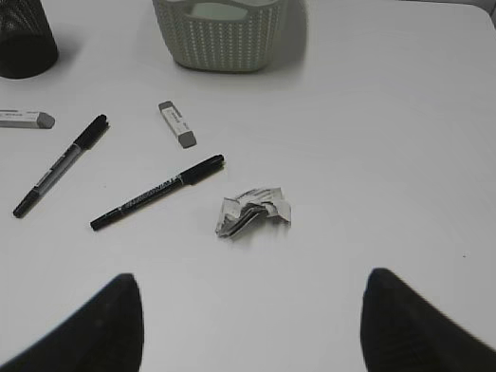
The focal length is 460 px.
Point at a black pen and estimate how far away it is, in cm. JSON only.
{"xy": [206, 168], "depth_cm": 44.7}
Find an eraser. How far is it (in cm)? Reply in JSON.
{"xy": [173, 116], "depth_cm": 48.9}
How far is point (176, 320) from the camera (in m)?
0.361
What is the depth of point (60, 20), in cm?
60.9
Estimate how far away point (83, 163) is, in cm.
45.9
